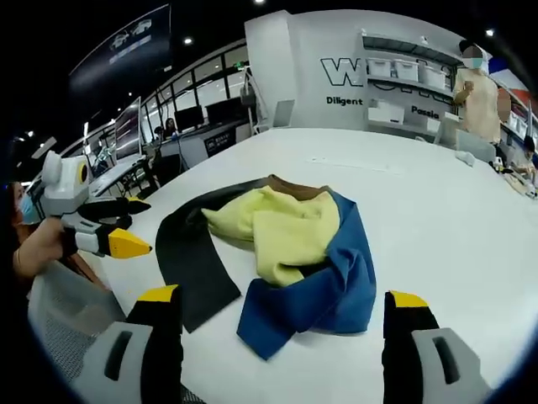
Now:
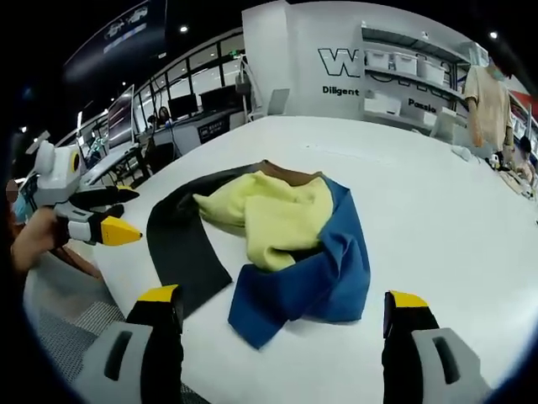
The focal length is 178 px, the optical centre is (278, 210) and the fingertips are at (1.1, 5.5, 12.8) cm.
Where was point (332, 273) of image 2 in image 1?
[339, 287]
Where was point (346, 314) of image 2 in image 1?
[353, 326]
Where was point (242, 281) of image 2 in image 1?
[251, 295]
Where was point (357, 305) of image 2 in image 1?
[363, 316]
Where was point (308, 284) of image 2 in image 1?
[316, 298]
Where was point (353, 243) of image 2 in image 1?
[359, 257]
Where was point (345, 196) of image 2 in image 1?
[352, 210]
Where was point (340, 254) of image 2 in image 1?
[346, 269]
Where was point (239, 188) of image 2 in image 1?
[247, 204]
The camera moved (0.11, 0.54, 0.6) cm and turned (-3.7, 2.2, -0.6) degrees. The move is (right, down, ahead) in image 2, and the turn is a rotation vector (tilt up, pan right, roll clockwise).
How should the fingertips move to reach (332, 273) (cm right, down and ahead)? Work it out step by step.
Same point in image 1: (339, 287)
Lens distortion: too large to triangulate
Depth ≈ 13.4 cm
Right of the camera ≈ 4.4 cm
Down from the camera ≈ 5.1 cm
From the fingertips = (right, down, depth) - fingertips = (4.4, 5.1, 13.4) - (1.1, 5.5, 12.8) = (3.3, -0.4, 0.6) cm
Is that point where the fingertips would close? maybe
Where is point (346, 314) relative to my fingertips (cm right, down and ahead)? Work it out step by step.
Same point in image 1: (353, 326)
Lens distortion: too large to triangulate
Depth ≈ 14.2 cm
Right of the camera ≈ 6.6 cm
Down from the camera ≈ 10.1 cm
From the fingertips = (right, down, depth) - fingertips = (6.6, 10.1, 14.2) - (1.1, 5.5, 12.8) = (5.5, 4.6, 1.4) cm
Is that point where the fingertips would close? no
